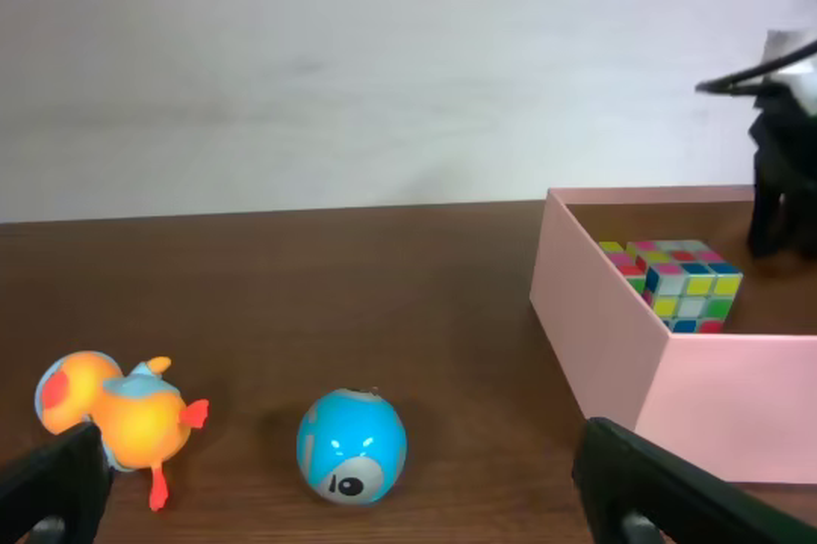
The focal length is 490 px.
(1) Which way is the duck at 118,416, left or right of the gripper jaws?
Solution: Left.
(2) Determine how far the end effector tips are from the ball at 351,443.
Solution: 15.4 cm.
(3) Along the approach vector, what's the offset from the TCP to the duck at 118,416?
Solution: 13.7 cm.
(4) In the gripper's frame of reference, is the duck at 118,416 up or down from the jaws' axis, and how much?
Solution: 11.8 cm down.
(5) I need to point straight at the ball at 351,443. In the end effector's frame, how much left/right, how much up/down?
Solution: 0.3 cm right, 10.9 cm down.
